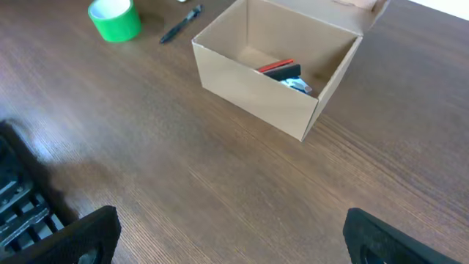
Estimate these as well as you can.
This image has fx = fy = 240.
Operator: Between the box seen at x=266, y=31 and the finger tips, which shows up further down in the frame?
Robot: the finger tips
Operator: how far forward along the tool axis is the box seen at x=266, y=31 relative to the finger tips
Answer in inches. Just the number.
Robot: 14.6
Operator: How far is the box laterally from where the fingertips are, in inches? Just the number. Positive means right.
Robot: 2.2
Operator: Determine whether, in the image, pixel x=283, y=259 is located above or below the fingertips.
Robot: below
